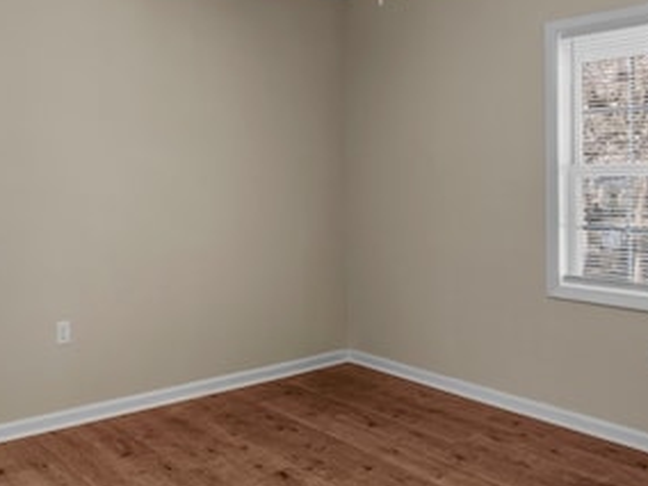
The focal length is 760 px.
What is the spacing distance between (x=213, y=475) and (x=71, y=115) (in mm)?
1946

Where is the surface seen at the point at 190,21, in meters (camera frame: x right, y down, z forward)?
(-0.79, -1.31, 4.33)

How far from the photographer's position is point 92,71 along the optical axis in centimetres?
394

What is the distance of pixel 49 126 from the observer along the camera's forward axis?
12.5 ft

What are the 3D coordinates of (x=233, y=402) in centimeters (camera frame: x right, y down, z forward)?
(-53, 90, 443)

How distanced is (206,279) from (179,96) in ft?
3.62

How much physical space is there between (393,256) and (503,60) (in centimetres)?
144

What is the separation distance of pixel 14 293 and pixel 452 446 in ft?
7.48

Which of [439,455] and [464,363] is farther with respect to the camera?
[464,363]

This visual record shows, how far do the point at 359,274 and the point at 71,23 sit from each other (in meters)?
2.50

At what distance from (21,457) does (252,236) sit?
187 cm

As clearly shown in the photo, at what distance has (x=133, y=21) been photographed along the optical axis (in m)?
4.08

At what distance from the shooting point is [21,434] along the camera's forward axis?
3.81 m

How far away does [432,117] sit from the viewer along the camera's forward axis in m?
4.63

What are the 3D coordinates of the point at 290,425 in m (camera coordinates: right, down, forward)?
(-0.18, 0.94, 4.07)

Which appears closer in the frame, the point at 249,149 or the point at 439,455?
the point at 439,455

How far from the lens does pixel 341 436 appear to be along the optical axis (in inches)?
154

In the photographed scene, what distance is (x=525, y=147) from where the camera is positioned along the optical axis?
416cm

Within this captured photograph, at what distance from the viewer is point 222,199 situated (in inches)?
181

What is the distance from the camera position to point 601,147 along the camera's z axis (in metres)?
3.96
